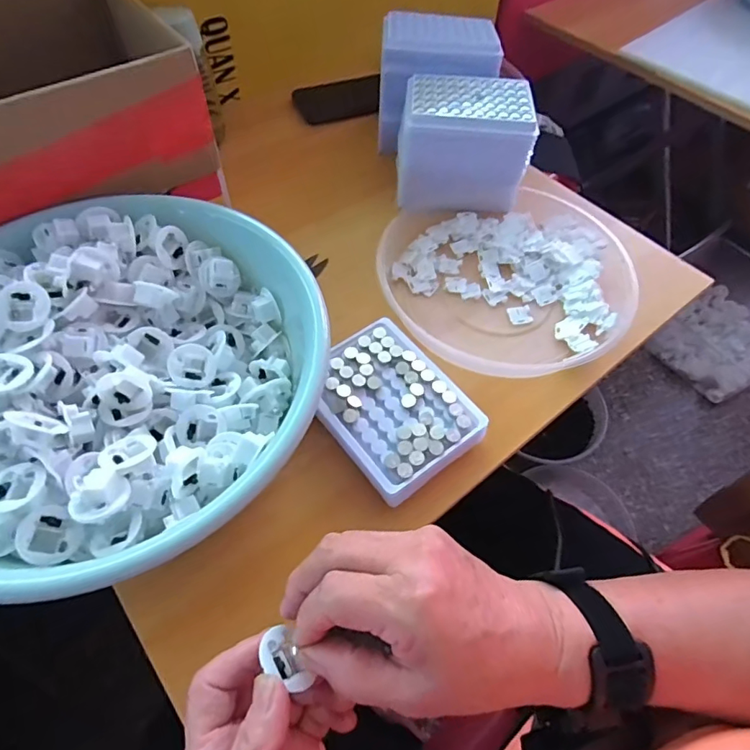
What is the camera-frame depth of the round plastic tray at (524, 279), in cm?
52.1
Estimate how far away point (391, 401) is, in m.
0.407
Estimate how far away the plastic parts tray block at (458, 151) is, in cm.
56.9
